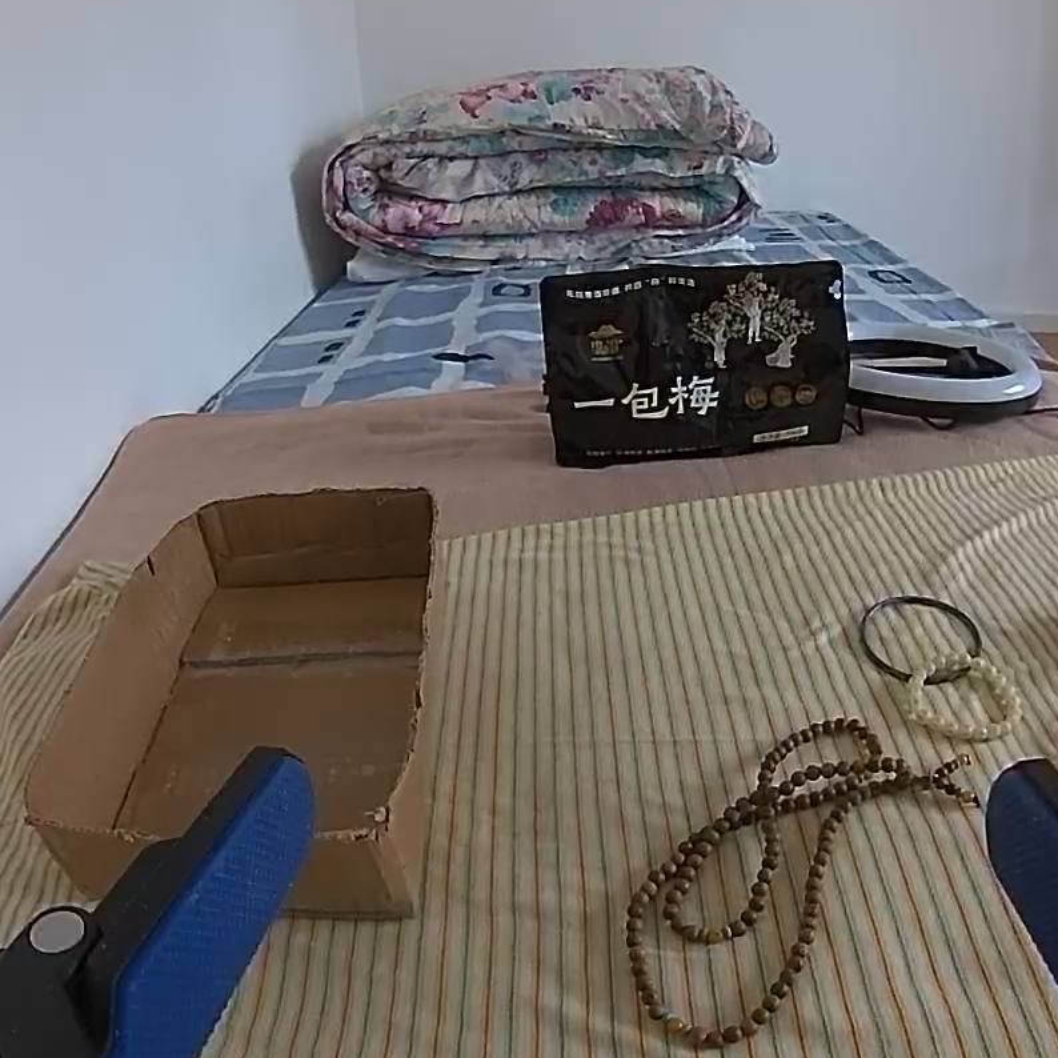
1. Planning a pinch grasp: is the black snack bag at x=665, y=357 narrower than the 8 inches finger gap?
Yes
2. What's the distance from my viewpoint to the cardboard box at x=273, y=621?
17.9 inches
3. Please estimate the real-world length of the black snack bag at x=665, y=357, taking its longest visible dimension.
9.2 inches
